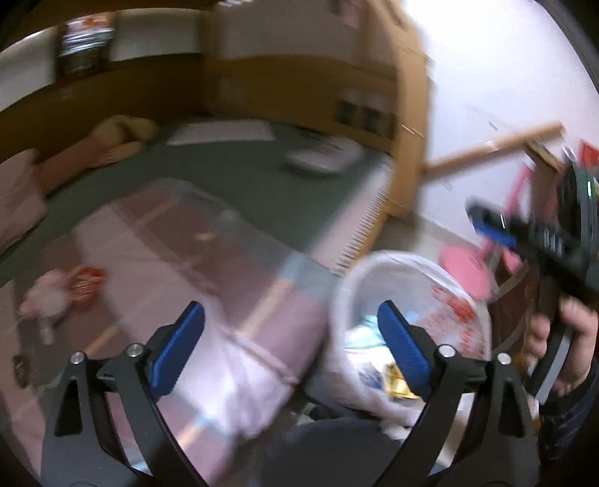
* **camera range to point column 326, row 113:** 110.5 cm
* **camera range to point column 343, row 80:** 95.2 cm
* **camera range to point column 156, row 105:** 112.5 cm
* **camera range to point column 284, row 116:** 123.5 cm
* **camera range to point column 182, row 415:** 20.6 cm
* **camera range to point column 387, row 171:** 88.2 cm
